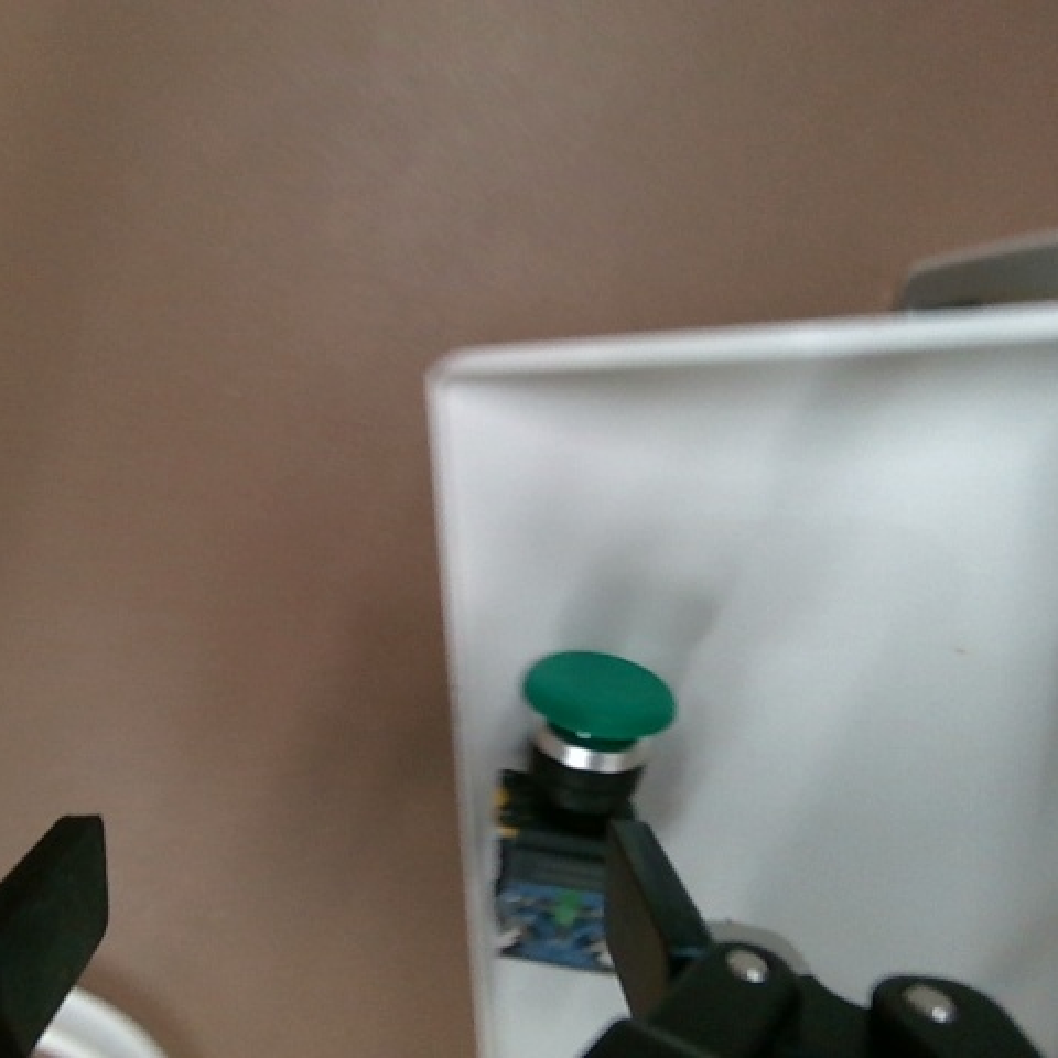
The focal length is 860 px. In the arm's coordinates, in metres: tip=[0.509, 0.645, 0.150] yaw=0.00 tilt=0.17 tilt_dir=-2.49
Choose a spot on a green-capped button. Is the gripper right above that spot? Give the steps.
Green-capped button: pixel (594, 695)
Going straight down, the gripper lands at: (441, 606)
Offset right in the picture ≈ 0.046 m
Offset up in the picture ≈ 0.011 m (measured parallel to the ground, though from here the point appears below the landing spot)
Picture right, in the arm's axes = (cos(yaw), sin(yaw)) = (cos(0.00), sin(0.00)) = (1.000, 0.000)
Picture up, in the arm's axes = (-sin(yaw), cos(yaw)) = (0.000, 1.000)
Move = offset right * picture right + offset up * picture up = 0.046 * (1.000, 0.000) + 0.011 * (0.000, 1.000) = (0.046, 0.011) m
Goal = tip + move = (0.509, 0.645) + (0.046, 0.011) = (0.555, 0.656) m
Length of the move = sqrt(0.046^2 + 0.011^2) = 0.047 m
Lined up (within 0.02 m)? 0.047 >= 0.02, so no
